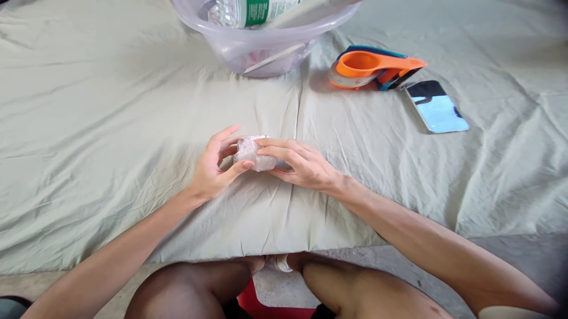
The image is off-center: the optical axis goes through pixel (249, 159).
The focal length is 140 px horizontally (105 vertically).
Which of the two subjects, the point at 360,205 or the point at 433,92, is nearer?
the point at 360,205

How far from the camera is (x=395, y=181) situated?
0.862 feet

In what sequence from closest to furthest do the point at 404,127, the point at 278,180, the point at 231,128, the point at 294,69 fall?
the point at 231,128 < the point at 278,180 < the point at 404,127 < the point at 294,69

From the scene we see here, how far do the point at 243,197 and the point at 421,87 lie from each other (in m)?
0.492

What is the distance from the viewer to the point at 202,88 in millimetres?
340

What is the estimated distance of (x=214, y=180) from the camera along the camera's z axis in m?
0.195

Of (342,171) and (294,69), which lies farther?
(294,69)

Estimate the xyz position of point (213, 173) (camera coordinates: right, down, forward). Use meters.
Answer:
(-0.050, 0.025, 0.195)

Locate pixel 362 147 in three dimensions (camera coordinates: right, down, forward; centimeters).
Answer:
(23.0, -3.4, 28.1)

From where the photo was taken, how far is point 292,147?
174 mm

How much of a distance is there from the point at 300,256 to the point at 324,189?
44.7 centimetres

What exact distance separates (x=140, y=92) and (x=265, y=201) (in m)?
0.435

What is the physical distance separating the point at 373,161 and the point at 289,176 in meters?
0.191

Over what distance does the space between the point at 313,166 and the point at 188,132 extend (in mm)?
262

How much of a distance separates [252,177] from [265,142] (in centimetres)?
11.2

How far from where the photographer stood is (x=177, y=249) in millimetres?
235

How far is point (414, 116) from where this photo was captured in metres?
0.297

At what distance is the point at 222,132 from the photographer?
19.9 centimetres

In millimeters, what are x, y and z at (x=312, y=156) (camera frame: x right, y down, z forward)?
(84, -7, 184)

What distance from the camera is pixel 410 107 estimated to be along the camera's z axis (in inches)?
11.91

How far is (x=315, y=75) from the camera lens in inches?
13.13

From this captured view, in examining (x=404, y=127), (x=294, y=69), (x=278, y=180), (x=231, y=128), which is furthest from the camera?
(x=294, y=69)
